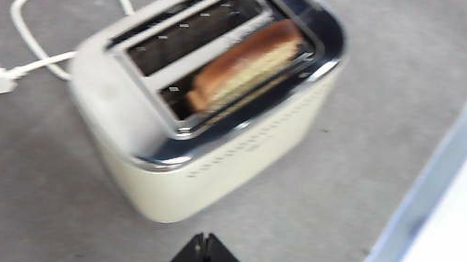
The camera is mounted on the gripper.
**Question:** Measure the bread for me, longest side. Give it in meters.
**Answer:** 0.105 m

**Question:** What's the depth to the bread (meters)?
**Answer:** 0.334 m

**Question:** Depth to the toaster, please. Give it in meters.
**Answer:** 0.336 m

